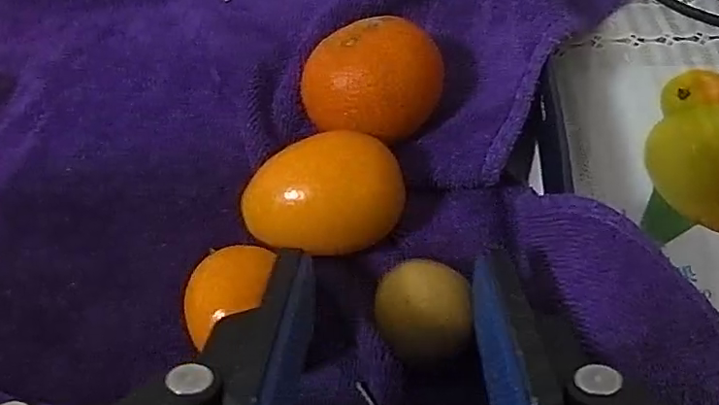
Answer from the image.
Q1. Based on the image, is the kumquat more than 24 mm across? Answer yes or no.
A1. yes

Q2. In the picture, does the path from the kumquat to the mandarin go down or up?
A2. up

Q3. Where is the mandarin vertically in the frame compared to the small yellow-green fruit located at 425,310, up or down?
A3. up

